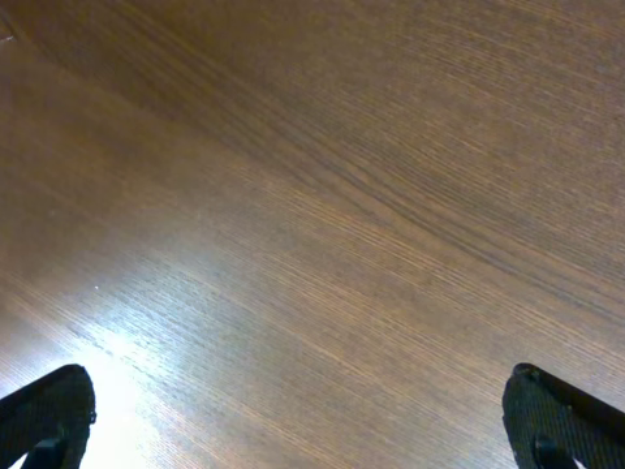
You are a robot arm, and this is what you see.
(1) Is the camera more than 60 centimetres away from the spot at pixel <219, 241>? Answer yes or no.
Solution: no
(2) Is the camera more than 20 centimetres away from the spot at pixel <31, 229>? Answer yes or no.
Solution: yes
(3) Is the camera more than 70 centimetres away from the spot at pixel <370, 197>? Answer yes or no.
Solution: no
(4) Is the camera more than 70 centimetres away from the spot at pixel <301, 232>? Answer yes or no.
Solution: no
